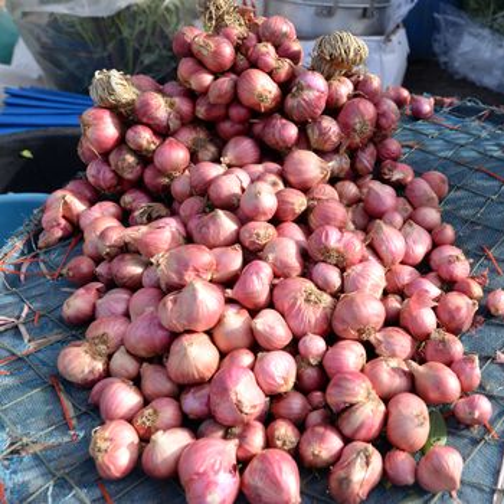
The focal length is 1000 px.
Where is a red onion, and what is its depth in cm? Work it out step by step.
Position in the image: (192, 307)
Opposite edges: (160, 318), (222, 295)
Apparent span = sqrt((222 - 160)^2 + (318 - 295)^2) = 66 px
True span ≈ 4.0 cm
Distance from the camera = focal length * true span / apparent span = 1000 * 4.0 / 66 = 60.6 cm
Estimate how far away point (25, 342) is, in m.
0.682
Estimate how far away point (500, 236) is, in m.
0.775
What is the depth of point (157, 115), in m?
0.717
